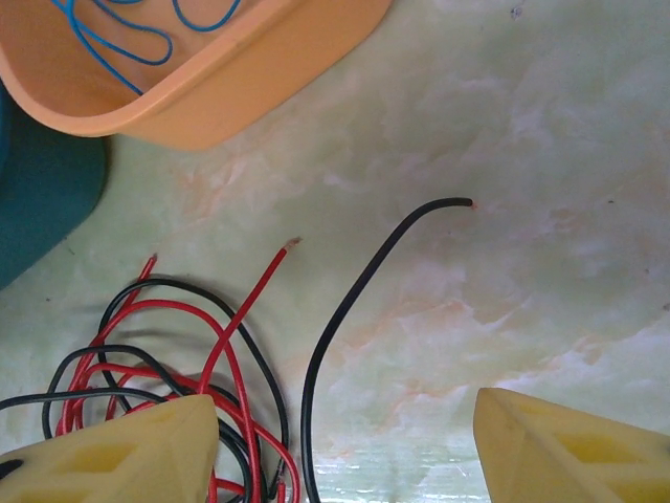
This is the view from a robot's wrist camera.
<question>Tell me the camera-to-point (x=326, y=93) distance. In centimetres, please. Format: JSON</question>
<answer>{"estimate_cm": 18.2}</answer>
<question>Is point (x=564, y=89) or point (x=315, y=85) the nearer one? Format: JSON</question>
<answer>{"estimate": "point (x=564, y=89)"}</answer>
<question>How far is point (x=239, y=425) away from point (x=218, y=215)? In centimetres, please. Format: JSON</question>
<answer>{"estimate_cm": 9.6}</answer>
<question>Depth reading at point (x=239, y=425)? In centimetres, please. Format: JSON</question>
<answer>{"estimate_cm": 17.7}</answer>
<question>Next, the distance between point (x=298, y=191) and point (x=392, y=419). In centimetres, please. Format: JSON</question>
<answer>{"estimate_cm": 10.6}</answer>
